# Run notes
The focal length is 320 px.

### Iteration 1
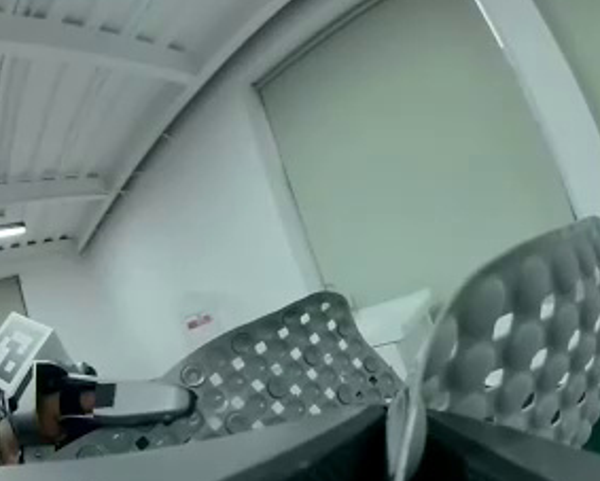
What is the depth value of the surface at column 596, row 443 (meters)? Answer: 0.57 m
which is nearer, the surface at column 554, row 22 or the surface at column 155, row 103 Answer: the surface at column 554, row 22
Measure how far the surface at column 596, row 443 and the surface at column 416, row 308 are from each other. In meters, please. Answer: 0.92 m
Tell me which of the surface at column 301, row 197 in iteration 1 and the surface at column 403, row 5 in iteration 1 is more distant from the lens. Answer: the surface at column 301, row 197 in iteration 1

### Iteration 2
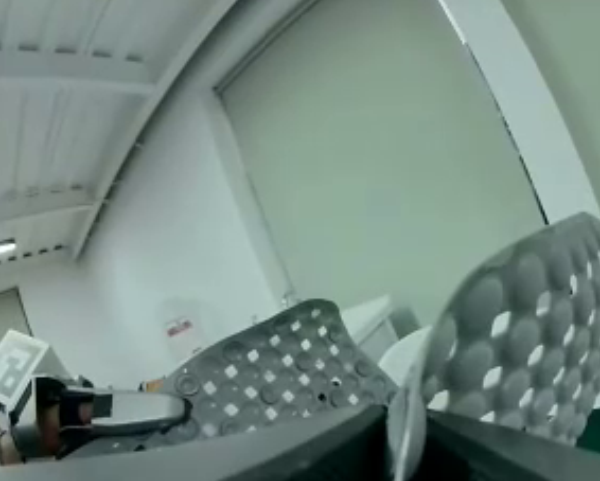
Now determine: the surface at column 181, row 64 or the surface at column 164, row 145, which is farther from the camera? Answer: the surface at column 164, row 145
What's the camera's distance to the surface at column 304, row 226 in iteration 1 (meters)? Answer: 2.19 m

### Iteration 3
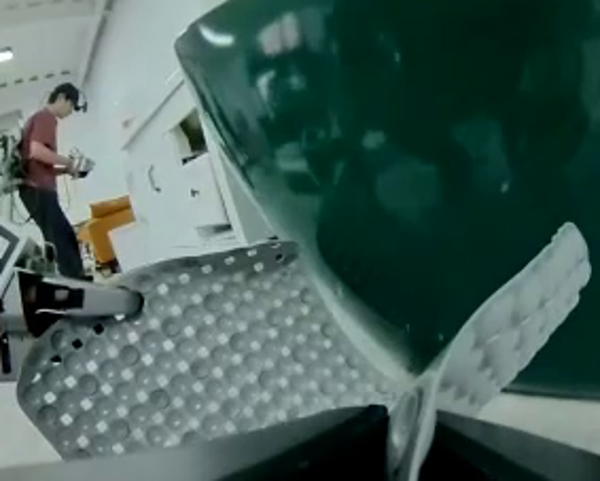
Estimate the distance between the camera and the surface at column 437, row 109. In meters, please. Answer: 0.27 m
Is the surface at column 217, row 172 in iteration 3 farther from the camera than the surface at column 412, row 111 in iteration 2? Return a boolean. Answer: false
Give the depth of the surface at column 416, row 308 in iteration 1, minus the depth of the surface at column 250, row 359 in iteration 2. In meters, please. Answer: 1.08 m
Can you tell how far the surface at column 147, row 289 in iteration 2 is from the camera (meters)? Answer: 3.27 m
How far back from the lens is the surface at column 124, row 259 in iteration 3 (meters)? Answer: 2.63 m
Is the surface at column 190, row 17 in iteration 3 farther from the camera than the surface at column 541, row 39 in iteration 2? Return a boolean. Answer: true
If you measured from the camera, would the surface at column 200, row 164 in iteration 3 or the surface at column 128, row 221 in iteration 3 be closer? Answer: the surface at column 200, row 164 in iteration 3
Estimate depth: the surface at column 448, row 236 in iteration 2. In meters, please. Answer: 1.41 m
